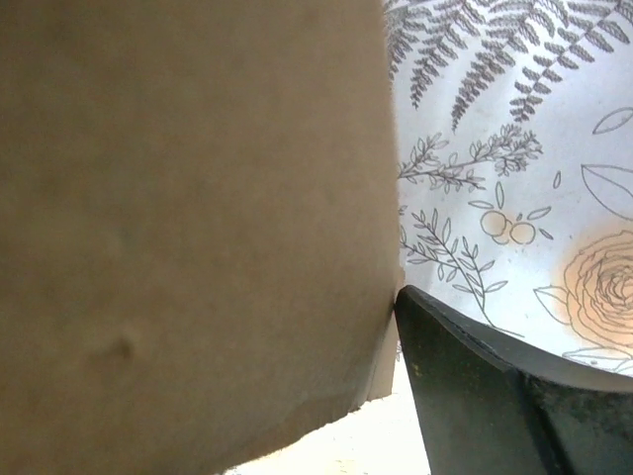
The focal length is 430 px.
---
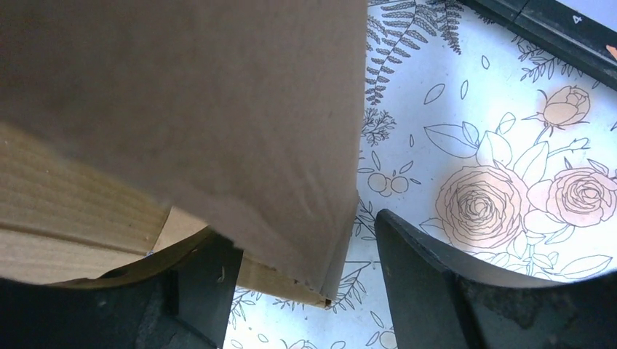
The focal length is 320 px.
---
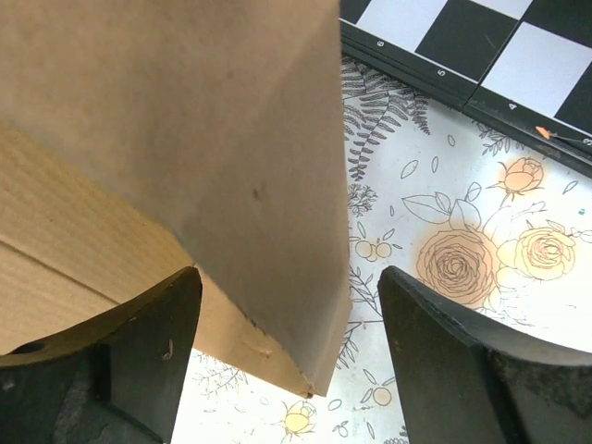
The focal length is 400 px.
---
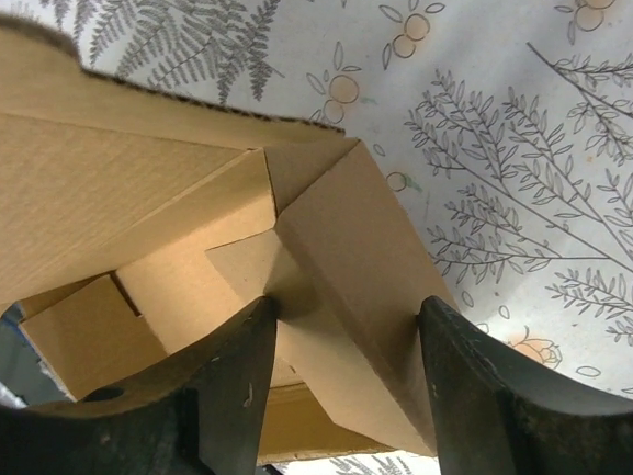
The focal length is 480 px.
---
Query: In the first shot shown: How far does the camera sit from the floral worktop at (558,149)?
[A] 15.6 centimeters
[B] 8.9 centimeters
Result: [A] 15.6 centimeters
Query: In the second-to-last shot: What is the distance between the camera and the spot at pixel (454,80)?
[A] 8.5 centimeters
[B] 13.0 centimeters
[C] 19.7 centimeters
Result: [C] 19.7 centimeters
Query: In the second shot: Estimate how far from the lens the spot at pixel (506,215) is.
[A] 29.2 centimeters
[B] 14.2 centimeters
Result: [B] 14.2 centimeters
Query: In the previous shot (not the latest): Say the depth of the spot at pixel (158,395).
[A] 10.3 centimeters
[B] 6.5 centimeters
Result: [A] 10.3 centimeters
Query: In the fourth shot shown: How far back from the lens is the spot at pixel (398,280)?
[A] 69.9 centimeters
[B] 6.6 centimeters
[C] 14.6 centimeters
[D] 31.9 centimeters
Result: [C] 14.6 centimeters
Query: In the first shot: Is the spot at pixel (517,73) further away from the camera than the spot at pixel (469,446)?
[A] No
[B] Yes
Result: [B] Yes
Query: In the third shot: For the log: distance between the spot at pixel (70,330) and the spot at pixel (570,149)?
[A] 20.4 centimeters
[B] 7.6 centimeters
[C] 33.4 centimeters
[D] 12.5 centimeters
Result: [A] 20.4 centimeters
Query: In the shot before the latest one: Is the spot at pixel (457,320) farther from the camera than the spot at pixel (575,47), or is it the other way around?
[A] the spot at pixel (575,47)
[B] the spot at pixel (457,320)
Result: [A] the spot at pixel (575,47)
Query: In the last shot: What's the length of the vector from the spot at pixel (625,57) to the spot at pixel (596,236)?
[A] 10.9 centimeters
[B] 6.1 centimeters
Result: [B] 6.1 centimeters
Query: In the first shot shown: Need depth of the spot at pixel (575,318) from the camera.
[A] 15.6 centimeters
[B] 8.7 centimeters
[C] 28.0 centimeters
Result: [A] 15.6 centimeters
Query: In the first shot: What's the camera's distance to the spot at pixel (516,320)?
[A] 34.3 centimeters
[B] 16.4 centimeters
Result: [B] 16.4 centimeters
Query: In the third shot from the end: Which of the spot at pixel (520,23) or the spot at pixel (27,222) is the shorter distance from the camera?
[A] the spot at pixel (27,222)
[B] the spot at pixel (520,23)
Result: [A] the spot at pixel (27,222)
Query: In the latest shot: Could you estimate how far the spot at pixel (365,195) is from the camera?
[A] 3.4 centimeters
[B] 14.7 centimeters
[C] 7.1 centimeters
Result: [B] 14.7 centimeters
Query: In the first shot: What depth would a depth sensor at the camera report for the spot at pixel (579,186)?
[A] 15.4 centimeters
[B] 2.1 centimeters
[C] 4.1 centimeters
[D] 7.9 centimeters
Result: [A] 15.4 centimeters
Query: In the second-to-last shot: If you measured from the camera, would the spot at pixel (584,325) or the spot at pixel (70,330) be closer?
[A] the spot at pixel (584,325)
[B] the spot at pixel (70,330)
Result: [B] the spot at pixel (70,330)
